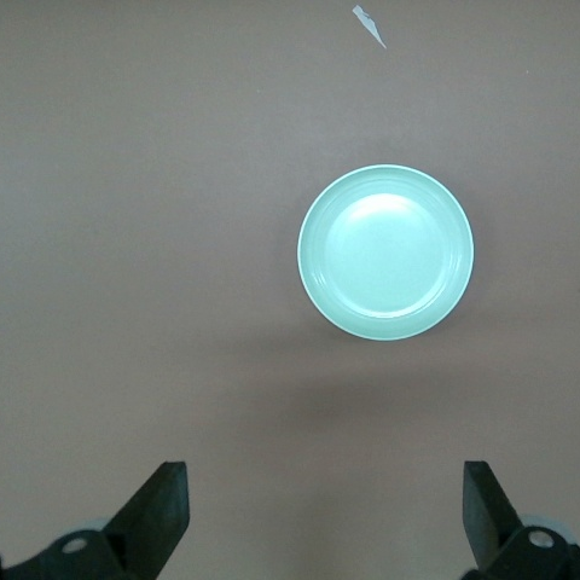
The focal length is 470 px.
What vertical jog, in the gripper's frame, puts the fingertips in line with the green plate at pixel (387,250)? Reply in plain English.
From the hand camera's perspective, the green plate is offset from the gripper centerline by 80 millimetres up.
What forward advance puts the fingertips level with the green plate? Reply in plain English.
Along the gripper's pointing direction, the green plate lies ahead of the fingertips by 389 millimetres.
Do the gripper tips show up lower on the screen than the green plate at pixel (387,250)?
Yes.
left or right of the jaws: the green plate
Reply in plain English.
The green plate is positioned to the gripper's right.
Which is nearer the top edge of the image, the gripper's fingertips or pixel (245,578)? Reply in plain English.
The gripper's fingertips are nearer the top of the image than pixel (245,578).
